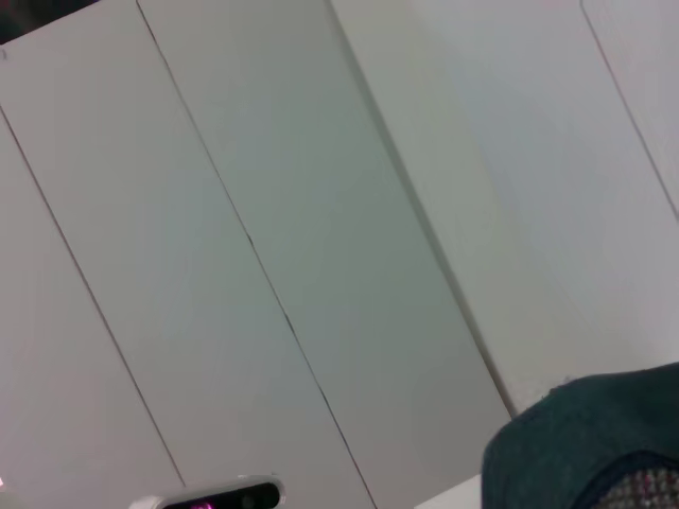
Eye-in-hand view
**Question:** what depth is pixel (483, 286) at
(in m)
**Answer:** 1.196 m

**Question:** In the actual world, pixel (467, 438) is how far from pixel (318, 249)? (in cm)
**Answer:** 52.4 cm

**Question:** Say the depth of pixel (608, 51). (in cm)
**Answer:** 59.1 cm

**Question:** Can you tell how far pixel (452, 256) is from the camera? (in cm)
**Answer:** 129.1 cm

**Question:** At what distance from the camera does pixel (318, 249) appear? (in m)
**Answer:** 1.425 m

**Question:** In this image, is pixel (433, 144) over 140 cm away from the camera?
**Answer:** No

